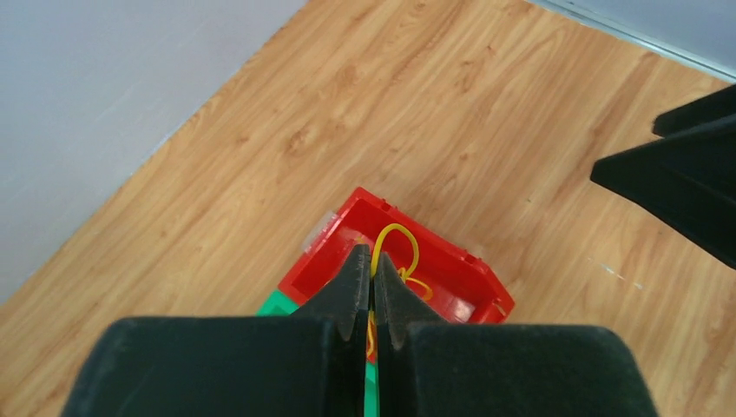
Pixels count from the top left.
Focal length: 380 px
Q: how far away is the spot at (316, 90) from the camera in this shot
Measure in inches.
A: 19.7 inches
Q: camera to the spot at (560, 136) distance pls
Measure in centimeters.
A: 44.2 centimeters
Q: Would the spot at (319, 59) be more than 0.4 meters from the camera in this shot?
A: Yes
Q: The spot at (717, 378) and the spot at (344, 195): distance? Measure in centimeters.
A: 40.1 centimeters
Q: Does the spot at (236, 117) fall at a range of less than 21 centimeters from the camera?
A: No
